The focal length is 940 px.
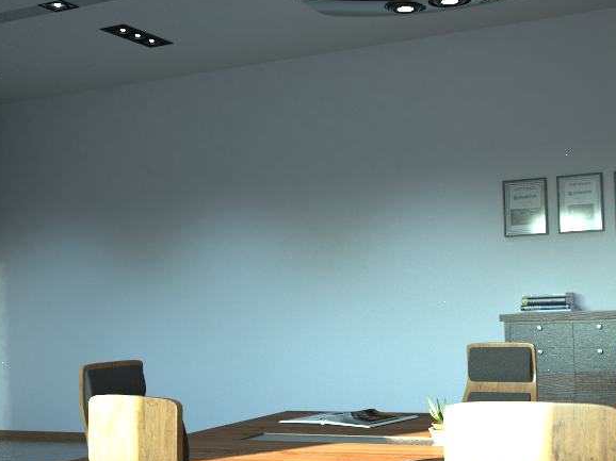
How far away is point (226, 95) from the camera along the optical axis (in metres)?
9.50

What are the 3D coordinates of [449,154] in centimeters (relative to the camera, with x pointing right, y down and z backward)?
(125, -67, -831)

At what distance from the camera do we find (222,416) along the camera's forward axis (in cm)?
934

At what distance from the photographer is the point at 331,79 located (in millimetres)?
8934

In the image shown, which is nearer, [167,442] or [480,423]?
[480,423]

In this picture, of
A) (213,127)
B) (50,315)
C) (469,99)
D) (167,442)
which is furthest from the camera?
(50,315)

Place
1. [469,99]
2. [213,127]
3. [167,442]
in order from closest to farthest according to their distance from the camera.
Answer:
1. [167,442]
2. [469,99]
3. [213,127]

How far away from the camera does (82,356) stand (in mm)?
10236

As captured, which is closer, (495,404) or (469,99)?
(495,404)

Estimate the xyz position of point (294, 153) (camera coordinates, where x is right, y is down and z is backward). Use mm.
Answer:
(-119, -723, -9087)

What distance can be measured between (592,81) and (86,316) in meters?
5.73

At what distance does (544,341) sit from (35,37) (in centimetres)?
497

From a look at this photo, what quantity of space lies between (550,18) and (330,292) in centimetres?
312

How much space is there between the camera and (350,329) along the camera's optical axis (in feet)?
28.5

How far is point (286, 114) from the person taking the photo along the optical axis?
30.0 feet

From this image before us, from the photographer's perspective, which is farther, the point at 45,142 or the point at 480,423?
the point at 45,142

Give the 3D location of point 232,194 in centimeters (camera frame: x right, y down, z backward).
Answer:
(-73, -35, -941)

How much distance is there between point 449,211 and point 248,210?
2083 millimetres

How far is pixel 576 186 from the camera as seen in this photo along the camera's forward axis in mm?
7709

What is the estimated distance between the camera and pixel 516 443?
1.99m

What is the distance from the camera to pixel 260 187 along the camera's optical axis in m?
9.25

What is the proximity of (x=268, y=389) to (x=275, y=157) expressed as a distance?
2232 millimetres

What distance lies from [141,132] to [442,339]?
3.90 metres
